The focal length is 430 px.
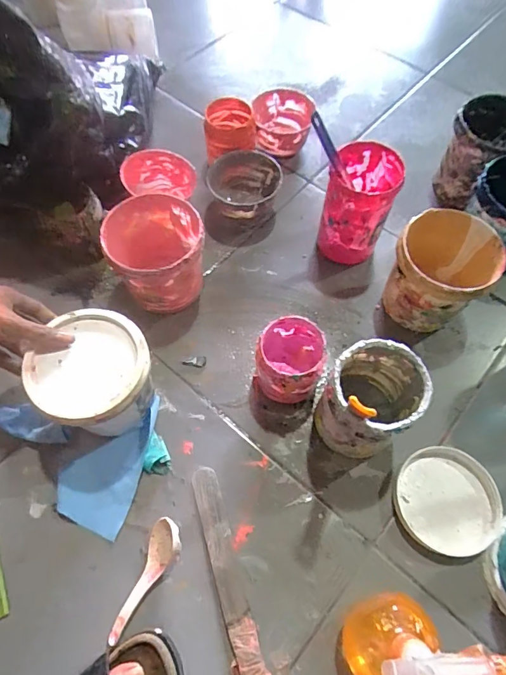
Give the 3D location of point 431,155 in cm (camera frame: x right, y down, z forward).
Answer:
(32.0, -32.6, 76.5)

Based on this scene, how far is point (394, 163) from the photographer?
562 mm

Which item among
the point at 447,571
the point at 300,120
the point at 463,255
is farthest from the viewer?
the point at 300,120

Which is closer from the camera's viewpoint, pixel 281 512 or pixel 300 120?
pixel 281 512

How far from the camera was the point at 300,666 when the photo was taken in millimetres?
434

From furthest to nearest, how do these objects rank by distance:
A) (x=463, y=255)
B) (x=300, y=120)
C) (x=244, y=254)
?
1. (x=300, y=120)
2. (x=244, y=254)
3. (x=463, y=255)

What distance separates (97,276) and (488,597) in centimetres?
64.9

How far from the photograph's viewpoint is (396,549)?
48.3 centimetres

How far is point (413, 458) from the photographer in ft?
1.71

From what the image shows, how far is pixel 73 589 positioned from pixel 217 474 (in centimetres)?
20.0

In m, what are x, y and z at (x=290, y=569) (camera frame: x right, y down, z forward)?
(0.042, 0.260, 0.477)

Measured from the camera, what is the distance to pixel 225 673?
0.44 m

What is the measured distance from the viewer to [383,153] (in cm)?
57.1

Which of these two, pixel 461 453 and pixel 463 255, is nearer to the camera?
pixel 461 453

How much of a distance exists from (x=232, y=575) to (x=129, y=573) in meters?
0.12

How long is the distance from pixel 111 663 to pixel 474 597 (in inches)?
15.15

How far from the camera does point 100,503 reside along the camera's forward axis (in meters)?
0.50

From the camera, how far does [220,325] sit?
615 millimetres

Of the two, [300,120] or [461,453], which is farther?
[300,120]

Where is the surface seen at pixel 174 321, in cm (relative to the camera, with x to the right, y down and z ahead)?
(-11.4, -2.4, 61.9)

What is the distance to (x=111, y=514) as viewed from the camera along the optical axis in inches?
19.63

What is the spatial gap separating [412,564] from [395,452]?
0.12 metres

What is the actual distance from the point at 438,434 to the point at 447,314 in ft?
0.51
